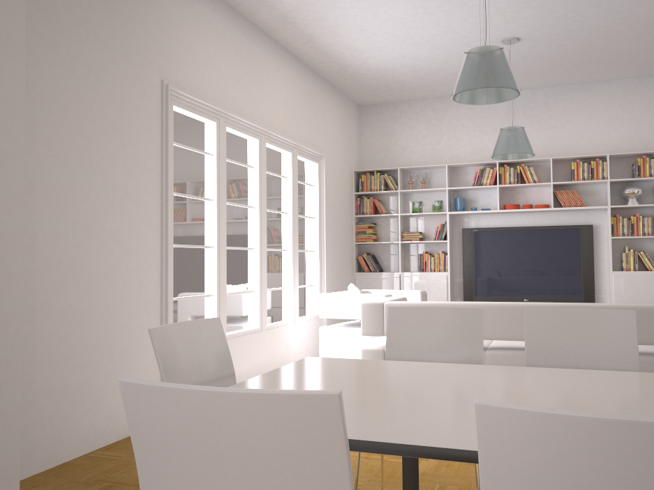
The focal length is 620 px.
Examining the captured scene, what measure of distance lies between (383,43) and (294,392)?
6055mm

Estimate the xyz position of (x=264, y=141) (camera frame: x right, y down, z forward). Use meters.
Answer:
(-0.63, -1.04, 6.18)

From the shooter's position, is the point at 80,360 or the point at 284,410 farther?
the point at 80,360

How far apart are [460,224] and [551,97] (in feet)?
6.82

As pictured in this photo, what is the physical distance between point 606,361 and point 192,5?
407cm

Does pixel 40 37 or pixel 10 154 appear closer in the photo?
pixel 10 154

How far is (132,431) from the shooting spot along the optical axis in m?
1.27

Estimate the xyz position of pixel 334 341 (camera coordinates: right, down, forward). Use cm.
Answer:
(8, 99, 632)

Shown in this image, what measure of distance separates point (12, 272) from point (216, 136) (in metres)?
2.55

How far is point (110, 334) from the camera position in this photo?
403cm

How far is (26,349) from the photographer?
3397mm

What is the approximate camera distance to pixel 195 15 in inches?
199

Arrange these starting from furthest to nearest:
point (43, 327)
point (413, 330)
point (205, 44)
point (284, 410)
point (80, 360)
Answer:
point (205, 44), point (80, 360), point (43, 327), point (413, 330), point (284, 410)

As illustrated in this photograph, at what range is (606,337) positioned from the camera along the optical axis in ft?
9.08

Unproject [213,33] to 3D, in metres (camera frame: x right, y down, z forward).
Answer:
(-0.97, -1.82, 5.30)

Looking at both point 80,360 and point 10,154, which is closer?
point 10,154

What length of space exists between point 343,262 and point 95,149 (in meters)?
4.81

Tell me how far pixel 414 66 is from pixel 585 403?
20.1ft

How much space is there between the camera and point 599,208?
7.69 meters

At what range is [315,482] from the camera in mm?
1134

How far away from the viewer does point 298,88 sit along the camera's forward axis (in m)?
7.02

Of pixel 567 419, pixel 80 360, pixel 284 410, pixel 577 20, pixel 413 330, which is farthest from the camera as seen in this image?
pixel 577 20

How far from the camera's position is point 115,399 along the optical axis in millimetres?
4065
